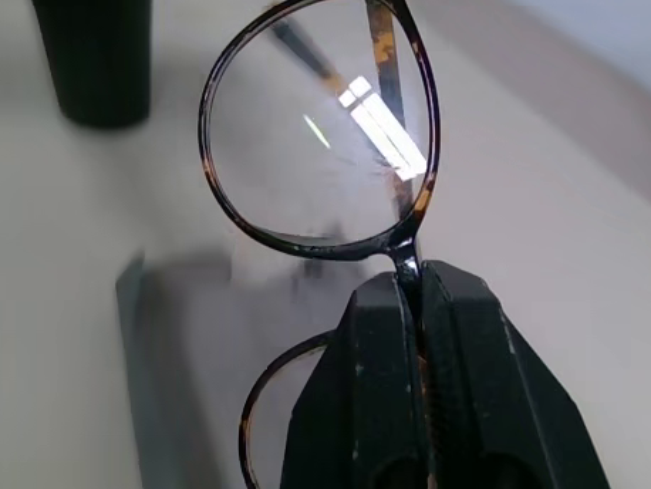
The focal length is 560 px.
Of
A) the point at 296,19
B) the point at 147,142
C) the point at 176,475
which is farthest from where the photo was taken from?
the point at 147,142

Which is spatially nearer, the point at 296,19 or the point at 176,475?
the point at 296,19

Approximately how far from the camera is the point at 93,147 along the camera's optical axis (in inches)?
14.35

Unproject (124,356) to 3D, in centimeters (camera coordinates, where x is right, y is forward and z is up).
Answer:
(-9.0, 25.5, -5.0)

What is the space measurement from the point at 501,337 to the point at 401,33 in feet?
0.226

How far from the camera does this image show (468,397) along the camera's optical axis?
2.46 inches

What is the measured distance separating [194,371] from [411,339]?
20.0cm

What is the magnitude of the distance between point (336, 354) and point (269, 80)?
0.222 feet

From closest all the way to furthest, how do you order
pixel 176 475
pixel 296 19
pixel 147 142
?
pixel 296 19
pixel 176 475
pixel 147 142

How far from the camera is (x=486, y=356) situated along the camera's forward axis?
0.067m

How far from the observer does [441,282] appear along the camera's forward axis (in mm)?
86

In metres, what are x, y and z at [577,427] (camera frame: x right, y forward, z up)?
(0.029, 0.062, -0.021)

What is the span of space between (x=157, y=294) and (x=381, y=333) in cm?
23.0

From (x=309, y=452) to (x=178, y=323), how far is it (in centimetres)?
22.2

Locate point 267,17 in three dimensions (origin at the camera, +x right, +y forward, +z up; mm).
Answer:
(-11, 116, 46)

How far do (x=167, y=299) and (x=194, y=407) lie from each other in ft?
0.206

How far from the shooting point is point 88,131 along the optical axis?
0.375 metres

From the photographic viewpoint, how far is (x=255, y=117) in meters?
0.121

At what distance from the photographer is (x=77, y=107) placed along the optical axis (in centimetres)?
36.1

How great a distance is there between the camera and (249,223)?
0.122m

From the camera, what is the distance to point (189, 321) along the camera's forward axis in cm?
27.4

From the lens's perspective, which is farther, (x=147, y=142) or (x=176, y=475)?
(x=147, y=142)
